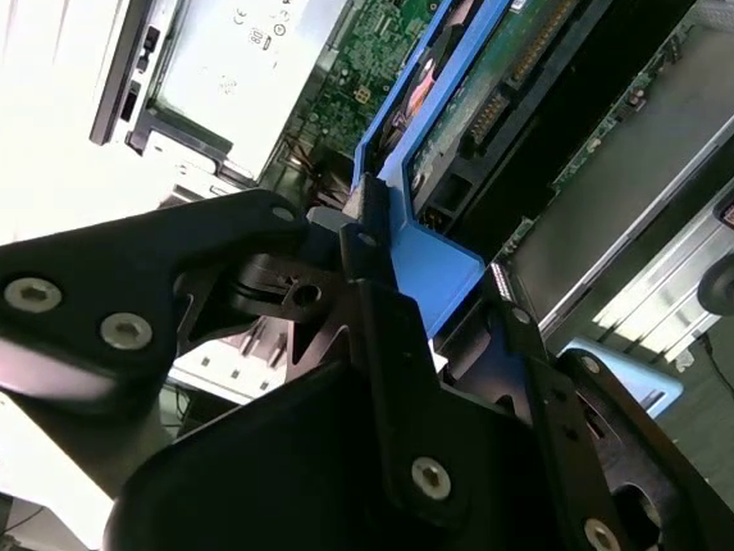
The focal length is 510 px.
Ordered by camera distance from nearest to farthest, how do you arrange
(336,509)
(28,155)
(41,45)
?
(336,509)
(41,45)
(28,155)

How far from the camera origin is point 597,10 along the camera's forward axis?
107 mm

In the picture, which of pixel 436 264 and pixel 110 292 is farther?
pixel 436 264

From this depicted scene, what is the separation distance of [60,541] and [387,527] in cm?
261.5

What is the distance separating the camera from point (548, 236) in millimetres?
461

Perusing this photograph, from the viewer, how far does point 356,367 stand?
0.082 metres

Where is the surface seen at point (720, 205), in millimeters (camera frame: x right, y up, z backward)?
(355, 70, -494)

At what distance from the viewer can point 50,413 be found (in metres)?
0.065

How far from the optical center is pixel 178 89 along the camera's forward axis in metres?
0.308

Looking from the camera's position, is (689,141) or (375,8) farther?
(375,8)

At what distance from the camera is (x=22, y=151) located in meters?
0.500

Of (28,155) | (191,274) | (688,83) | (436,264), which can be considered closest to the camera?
(191,274)

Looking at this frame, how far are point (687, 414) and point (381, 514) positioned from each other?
7.227 ft

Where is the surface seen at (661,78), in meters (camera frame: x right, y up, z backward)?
(0.248, 0.166, -0.414)

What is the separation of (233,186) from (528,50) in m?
0.249

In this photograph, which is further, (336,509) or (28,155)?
(28,155)

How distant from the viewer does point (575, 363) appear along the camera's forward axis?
4.59 inches

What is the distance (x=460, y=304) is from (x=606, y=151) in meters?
0.380

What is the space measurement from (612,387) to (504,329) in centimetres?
2.7

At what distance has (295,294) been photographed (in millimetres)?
108

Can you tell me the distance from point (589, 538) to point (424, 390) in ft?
0.098

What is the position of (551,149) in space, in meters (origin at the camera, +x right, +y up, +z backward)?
(0.045, 0.031, -0.121)

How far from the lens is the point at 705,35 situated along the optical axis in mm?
387
